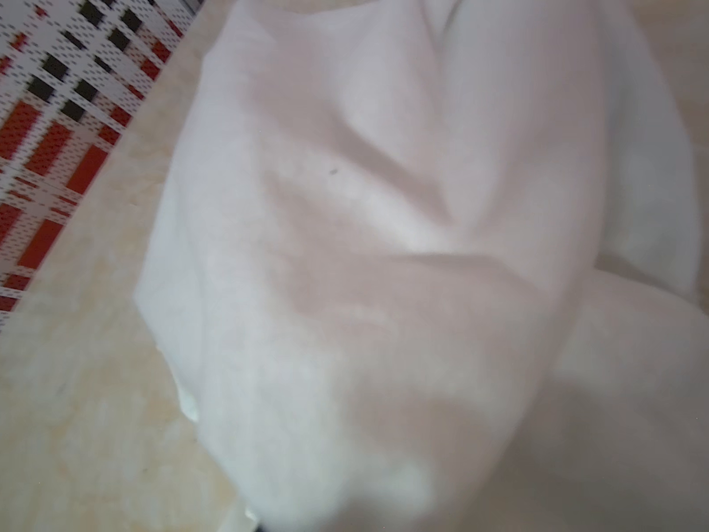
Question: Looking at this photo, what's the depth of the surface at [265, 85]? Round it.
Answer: The camera sees the surface at [265, 85] at a depth of 12 cm.

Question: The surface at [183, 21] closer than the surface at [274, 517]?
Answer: No.

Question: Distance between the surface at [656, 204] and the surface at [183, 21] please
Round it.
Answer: From the surface at [656, 204] to the surface at [183, 21] it is 61 cm.

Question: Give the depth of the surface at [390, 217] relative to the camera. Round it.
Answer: The camera is separated from the surface at [390, 217] by 10 cm.

